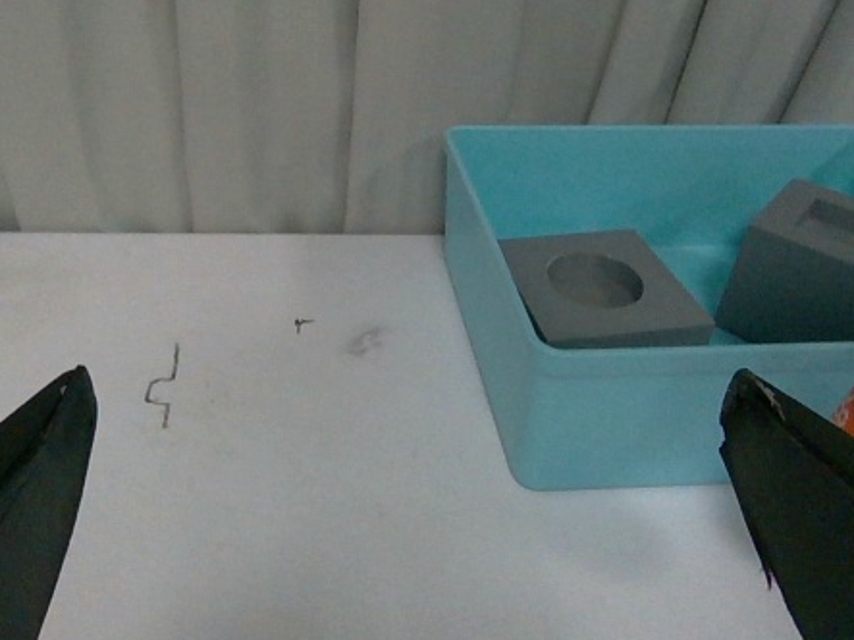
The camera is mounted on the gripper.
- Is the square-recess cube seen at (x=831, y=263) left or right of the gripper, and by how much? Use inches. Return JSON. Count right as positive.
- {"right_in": 11.1}
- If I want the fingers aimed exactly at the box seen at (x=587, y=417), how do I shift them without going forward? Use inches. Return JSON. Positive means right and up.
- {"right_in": 4.6, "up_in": -7.7}
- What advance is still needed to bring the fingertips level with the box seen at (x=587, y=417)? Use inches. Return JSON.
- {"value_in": 7.4}
